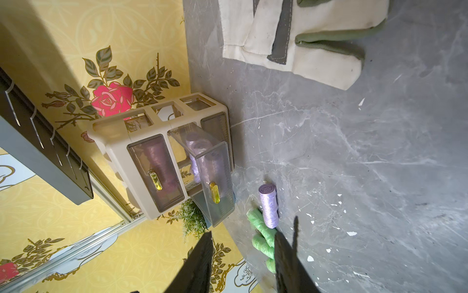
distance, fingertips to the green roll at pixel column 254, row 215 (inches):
15.3
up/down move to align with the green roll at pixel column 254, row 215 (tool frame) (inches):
10.9 down
